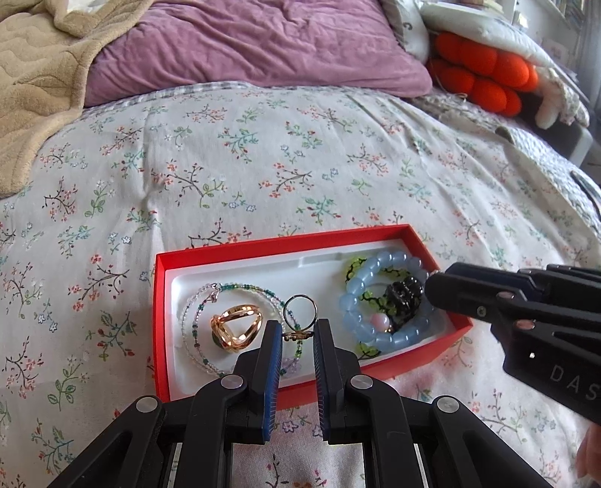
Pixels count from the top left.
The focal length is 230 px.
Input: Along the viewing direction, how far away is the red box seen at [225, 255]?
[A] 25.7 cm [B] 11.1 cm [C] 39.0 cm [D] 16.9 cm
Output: D
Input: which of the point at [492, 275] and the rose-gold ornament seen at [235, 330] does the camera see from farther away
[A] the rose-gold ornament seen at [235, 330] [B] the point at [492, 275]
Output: A
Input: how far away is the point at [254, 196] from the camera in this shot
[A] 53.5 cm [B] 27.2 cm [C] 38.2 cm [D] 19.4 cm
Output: B
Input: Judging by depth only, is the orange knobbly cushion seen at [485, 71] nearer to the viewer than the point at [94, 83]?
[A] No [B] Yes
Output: A
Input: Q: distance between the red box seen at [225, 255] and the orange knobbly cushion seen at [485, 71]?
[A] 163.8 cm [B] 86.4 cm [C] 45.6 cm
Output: B
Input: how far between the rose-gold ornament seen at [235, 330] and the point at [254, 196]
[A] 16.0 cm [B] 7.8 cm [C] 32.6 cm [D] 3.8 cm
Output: A
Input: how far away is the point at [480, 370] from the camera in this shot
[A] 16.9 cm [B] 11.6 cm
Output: A
